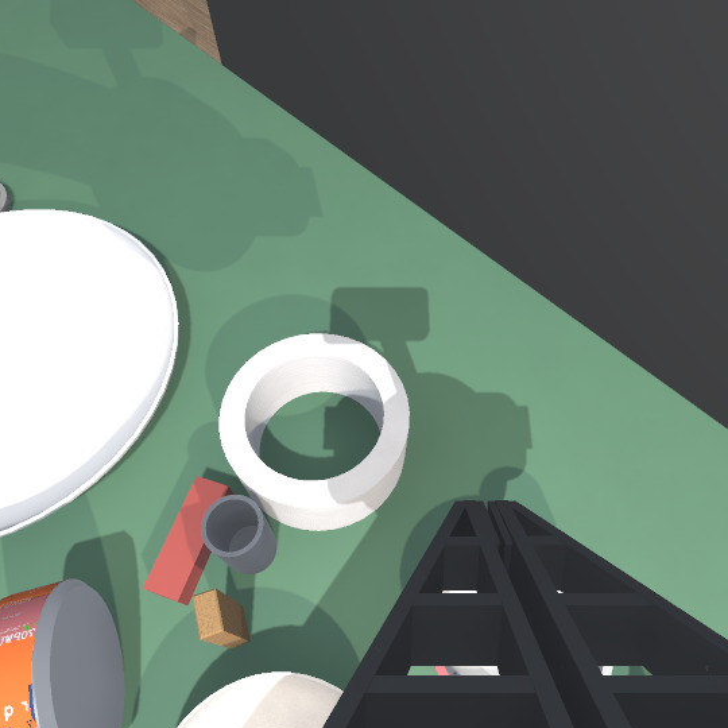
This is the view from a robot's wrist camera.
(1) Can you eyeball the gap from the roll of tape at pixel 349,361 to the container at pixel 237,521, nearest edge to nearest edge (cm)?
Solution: 0.5 cm
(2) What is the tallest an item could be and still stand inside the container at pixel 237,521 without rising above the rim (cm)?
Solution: 4.9 cm
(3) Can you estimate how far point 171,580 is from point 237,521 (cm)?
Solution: 4.4 cm
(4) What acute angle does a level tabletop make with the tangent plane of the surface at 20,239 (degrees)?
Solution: 28 degrees
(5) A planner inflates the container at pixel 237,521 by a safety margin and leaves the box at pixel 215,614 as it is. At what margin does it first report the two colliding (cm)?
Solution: 1.5 cm
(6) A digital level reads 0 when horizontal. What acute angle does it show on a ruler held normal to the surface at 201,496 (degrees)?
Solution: 90 degrees
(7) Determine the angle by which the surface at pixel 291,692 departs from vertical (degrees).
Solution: 40 degrees
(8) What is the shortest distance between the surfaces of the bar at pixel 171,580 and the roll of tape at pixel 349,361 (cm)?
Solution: 0.7 cm
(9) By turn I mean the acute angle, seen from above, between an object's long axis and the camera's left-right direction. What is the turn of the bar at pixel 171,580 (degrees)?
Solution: 72 degrees
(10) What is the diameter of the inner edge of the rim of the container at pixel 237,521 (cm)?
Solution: 2.6 cm
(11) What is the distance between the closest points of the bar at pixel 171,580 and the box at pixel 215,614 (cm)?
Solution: 2.0 cm
